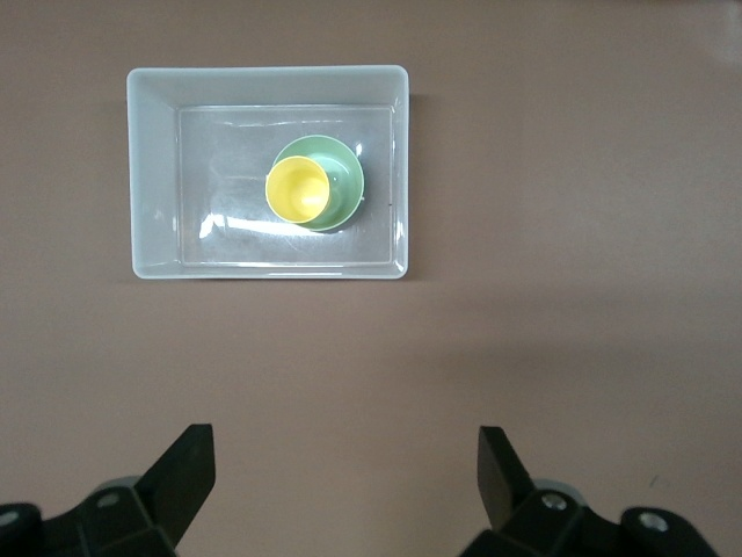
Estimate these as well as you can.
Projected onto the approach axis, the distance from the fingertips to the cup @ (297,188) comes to 15.5 inches.
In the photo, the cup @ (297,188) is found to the left of the gripper.
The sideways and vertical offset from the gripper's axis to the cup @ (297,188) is 3.3 inches to the left and 5.6 inches up.
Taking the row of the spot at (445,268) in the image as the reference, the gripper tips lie below it.
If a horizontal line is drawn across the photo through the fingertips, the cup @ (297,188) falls above it.
